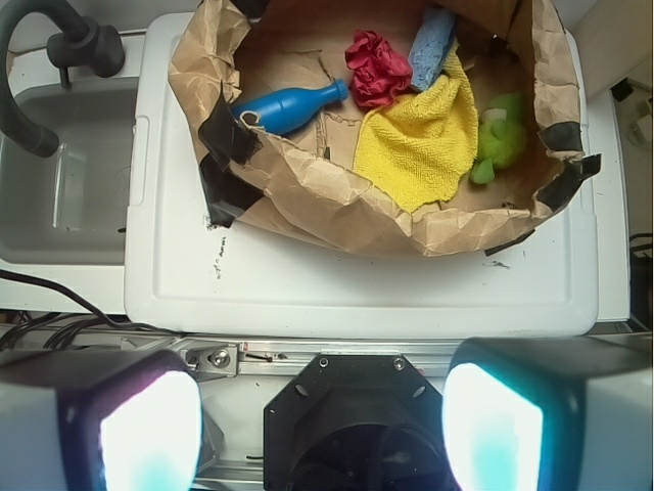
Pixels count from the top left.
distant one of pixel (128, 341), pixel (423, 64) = Pixel (128, 341).
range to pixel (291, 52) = 27.8 centimetres.
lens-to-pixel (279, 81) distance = 27.6 centimetres.
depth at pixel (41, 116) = 30.7 centimetres.
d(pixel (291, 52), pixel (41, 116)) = 25.3 centimetres.
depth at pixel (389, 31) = 26.9 centimetres.
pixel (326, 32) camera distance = 27.3 centimetres.
